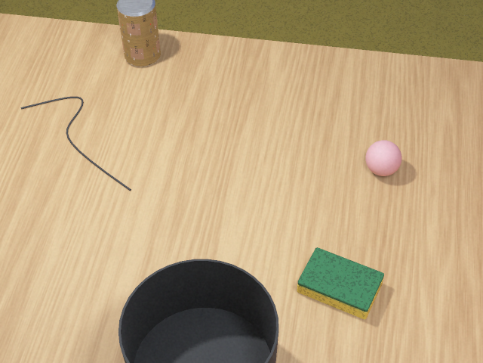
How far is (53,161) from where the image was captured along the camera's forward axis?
1409 millimetres

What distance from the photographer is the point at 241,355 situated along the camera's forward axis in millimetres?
1173

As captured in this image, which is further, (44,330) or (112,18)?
(112,18)

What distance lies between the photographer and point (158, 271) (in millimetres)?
1130

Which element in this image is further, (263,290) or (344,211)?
(344,211)

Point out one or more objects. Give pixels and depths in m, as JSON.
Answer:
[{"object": "can", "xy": [139, 32], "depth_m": 1.485}]

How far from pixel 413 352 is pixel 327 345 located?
118mm

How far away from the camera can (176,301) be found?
1.20 meters

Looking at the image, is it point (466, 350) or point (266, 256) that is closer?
point (466, 350)

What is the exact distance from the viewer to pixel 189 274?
115.9 cm

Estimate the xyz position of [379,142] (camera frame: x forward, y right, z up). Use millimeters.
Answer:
(1354, 217, 61)

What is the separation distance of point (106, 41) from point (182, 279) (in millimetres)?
607

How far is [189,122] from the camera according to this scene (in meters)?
1.46

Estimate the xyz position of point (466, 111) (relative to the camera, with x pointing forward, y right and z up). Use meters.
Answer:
(1.471, 0.383, 0.119)

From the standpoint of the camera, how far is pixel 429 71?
60.45 inches

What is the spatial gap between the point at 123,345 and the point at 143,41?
0.62 meters

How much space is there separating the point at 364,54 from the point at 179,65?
335 millimetres

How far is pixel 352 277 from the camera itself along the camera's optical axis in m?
1.23
